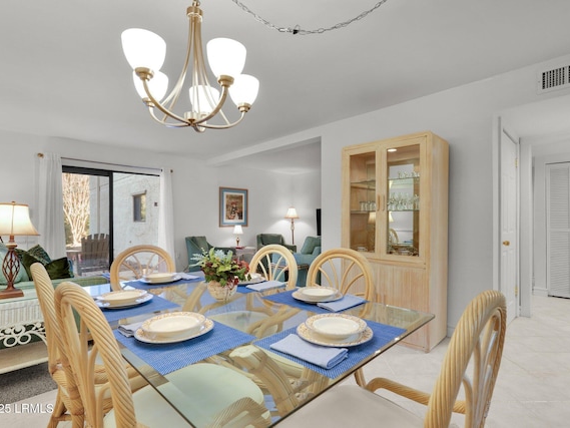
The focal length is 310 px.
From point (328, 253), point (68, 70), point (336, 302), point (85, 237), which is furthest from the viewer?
point (85, 237)

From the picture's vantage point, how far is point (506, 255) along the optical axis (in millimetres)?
2903

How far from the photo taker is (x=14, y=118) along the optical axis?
3.66 m

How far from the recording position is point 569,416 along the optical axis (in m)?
1.66

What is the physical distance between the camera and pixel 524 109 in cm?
244

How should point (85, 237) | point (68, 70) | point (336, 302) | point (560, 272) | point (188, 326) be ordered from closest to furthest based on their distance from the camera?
1. point (188, 326)
2. point (336, 302)
3. point (68, 70)
4. point (560, 272)
5. point (85, 237)

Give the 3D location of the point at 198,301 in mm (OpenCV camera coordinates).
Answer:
(-413, 420, 1489)

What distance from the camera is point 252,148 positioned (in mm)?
4925

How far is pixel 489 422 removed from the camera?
64.4 inches

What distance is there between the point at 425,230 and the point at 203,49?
84.3 inches

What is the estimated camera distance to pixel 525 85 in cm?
232

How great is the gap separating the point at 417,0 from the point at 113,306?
214 centimetres

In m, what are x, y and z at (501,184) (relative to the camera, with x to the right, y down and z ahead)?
(1.87, -0.25, 2.58)

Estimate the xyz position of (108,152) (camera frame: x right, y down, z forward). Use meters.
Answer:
(-2.78, -0.97, 4.92)

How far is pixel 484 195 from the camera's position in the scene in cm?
255

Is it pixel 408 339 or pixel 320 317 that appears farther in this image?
pixel 408 339

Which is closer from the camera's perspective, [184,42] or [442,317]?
[184,42]

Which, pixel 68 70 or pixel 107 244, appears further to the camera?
pixel 107 244

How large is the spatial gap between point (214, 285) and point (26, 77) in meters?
2.59

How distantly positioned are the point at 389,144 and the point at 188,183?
4206mm

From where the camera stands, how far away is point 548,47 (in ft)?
6.67

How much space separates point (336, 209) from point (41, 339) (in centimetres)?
290

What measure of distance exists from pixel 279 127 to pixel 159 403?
3.36m
